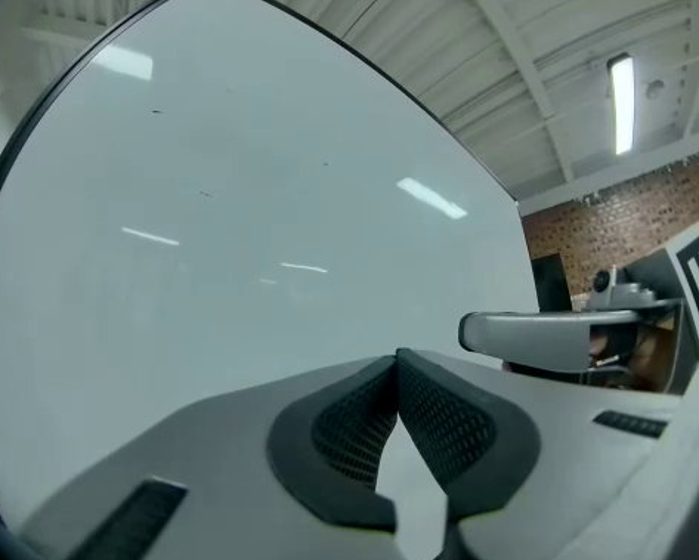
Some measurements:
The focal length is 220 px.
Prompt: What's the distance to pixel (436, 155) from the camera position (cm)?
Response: 37.2 cm.

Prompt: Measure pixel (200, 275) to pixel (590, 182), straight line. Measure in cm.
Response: 337.7 cm.

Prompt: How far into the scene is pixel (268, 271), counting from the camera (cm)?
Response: 17.6 cm.

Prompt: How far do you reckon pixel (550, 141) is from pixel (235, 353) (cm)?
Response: 278.7 cm.

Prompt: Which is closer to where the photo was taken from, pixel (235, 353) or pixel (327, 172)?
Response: Pixel (235, 353).

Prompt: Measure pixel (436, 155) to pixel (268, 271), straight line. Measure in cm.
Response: 38.5 cm.

